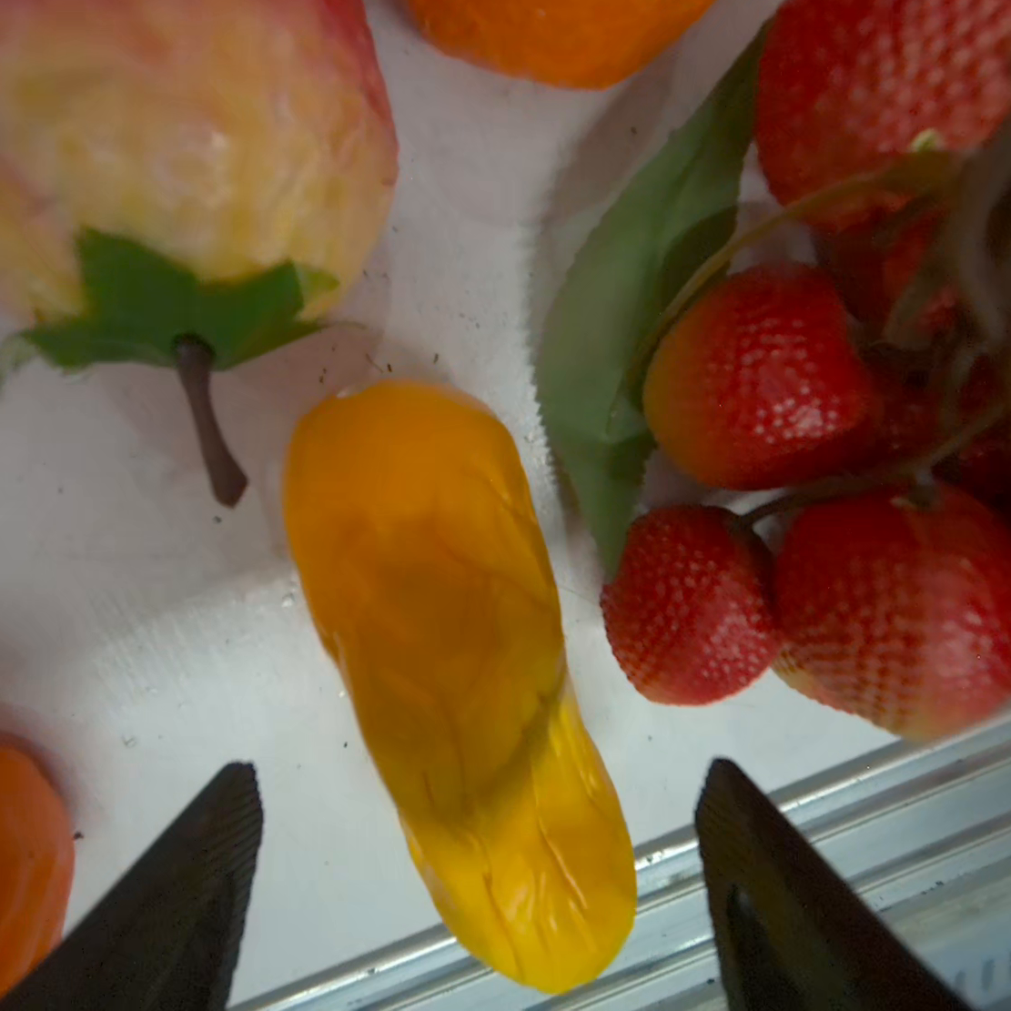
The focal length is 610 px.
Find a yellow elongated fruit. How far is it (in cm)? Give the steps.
Position in the image: (406, 493)
Edge pixels: (358, 722), (564, 658)
Apparent size = sqrt((564 - 358)**2 + (722 - 658)**2) = 216 px
True size ~ 3.6 cm
Depth = focal length * true size / apparent size = 610 * 3.6 / 216 = 10.2 cm
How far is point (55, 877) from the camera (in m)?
0.118
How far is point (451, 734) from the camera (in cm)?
9.7
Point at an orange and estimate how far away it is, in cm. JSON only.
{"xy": [551, 0], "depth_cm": 7.7}
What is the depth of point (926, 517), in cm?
9.1
